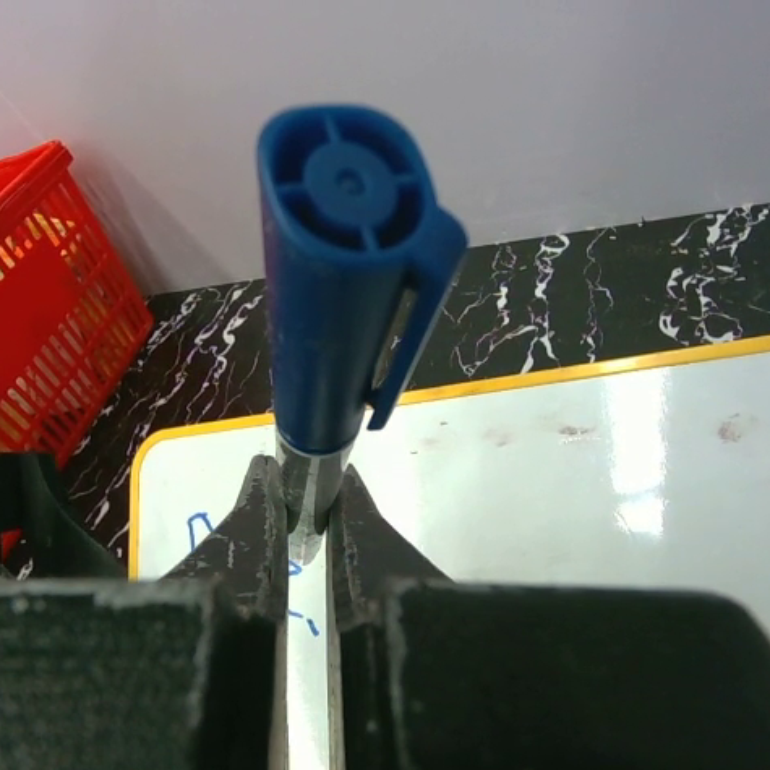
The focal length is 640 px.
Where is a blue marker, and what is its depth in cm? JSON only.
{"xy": [359, 235], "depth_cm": 4.9}
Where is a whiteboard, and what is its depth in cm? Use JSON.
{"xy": [662, 470], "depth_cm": 20.4}
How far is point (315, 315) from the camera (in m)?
0.056
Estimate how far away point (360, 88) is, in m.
0.547
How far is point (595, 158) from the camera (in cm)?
53.1
